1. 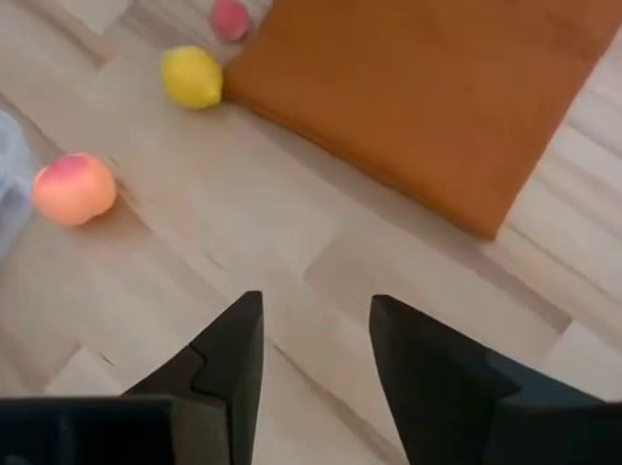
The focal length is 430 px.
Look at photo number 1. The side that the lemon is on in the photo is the left.
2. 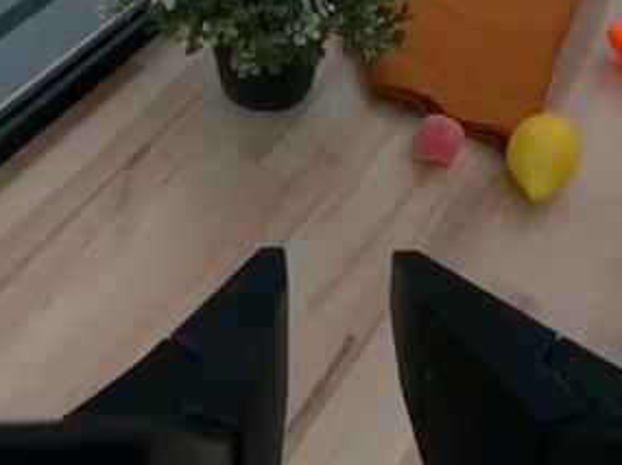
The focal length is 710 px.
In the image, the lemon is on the right.
